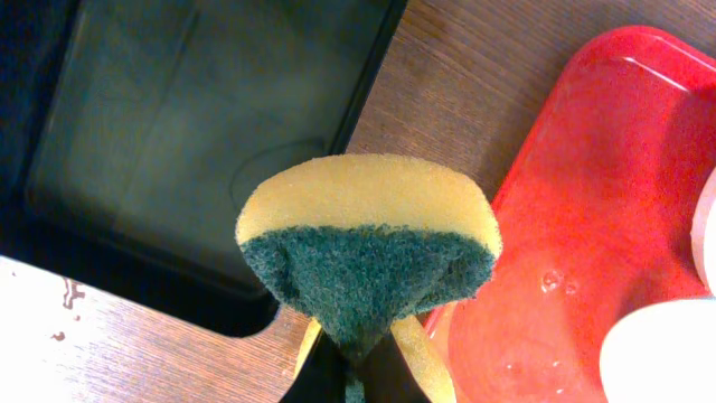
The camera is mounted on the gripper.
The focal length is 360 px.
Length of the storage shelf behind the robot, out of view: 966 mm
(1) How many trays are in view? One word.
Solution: Two
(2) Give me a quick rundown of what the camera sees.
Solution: A yellow-and-green sponge is pinched by dark gripper fingers at the bottom of the view. Below it on a brown wood-look surface are a black tray on the left and a red tray on the right, with white rounded items partly visible at the right edge.
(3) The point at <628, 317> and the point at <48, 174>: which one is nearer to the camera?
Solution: The point at <48, 174>
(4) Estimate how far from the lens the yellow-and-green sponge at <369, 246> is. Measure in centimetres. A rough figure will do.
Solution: 7 cm
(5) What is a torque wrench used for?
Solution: Tightening fasteners to a set torque.
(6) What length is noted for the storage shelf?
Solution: 966 mm
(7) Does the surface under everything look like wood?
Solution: Yes, it has a wood-grain look.
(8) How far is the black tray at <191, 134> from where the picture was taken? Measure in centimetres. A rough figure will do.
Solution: 23 cm
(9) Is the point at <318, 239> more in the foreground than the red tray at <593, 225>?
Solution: Yes
